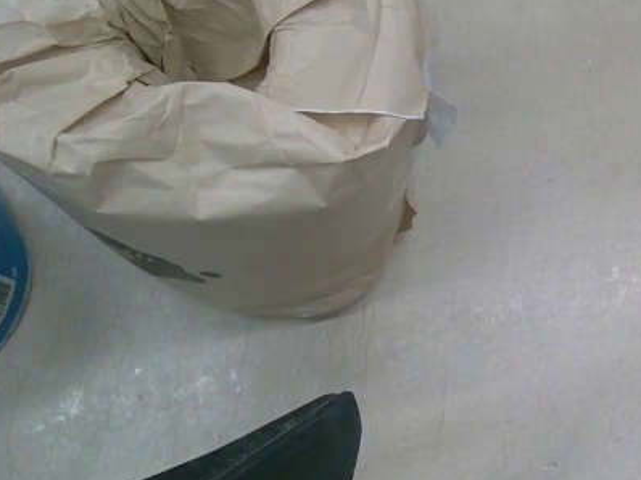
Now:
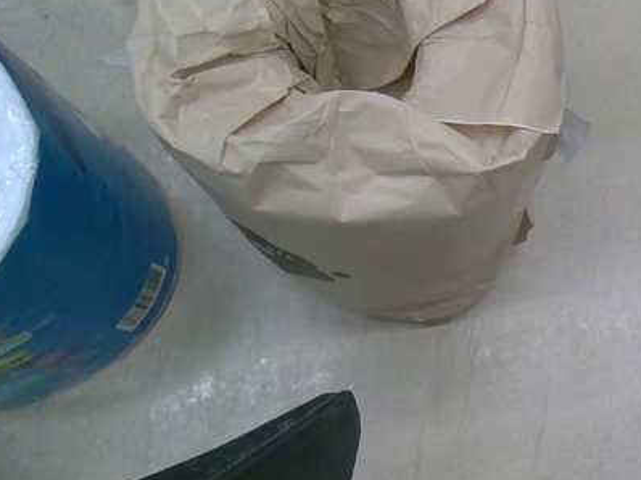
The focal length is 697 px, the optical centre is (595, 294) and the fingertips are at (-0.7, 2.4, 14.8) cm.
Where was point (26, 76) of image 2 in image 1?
out of view
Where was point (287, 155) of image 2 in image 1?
[129, 152]
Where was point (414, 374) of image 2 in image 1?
[305, 371]
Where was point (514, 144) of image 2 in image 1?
[377, 131]
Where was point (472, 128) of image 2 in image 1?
[332, 116]
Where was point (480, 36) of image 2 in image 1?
[335, 21]
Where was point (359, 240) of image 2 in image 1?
[224, 238]
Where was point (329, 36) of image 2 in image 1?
[174, 24]
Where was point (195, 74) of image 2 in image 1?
[14, 69]
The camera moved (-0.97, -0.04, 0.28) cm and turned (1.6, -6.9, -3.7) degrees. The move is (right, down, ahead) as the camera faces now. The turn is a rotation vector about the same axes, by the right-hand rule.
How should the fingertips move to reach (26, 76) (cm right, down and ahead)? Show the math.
In image 1: out of view, so can't triangulate
Depth by eye ≈ 18.3 cm
Right of the camera ≈ -15.1 cm
Down from the camera ≈ -5.8 cm
From the fingertips = (right, down, depth) - fingertips = (-15.1, -5.8, 18.3) - (-0.7, 2.4, 14.8) = (-14.4, -8.2, 3.5) cm
Between the fingers? no
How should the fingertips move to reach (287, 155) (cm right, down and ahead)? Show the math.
In image 1: (129, 152)
Lens distortion: small, but the parallax is too slight for a reliable depth
Depth by eye ≈ 15.6 cm
Right of the camera = (x - centre x) * depth / focal length = (287 - 595) * 15.6 / 697 = -6.9 cm
Down from the camera = (y - centre y) * depth / focal length = (155 - 294) * 15.6 / 697 = -3.1 cm
From the fingertips = (right, down, depth) - fingertips = (-6.9, -3.1, 15.6) - (-0.7, 2.4, 14.8) = (-6.2, -5.5, 0.8) cm
Between the fingers? no
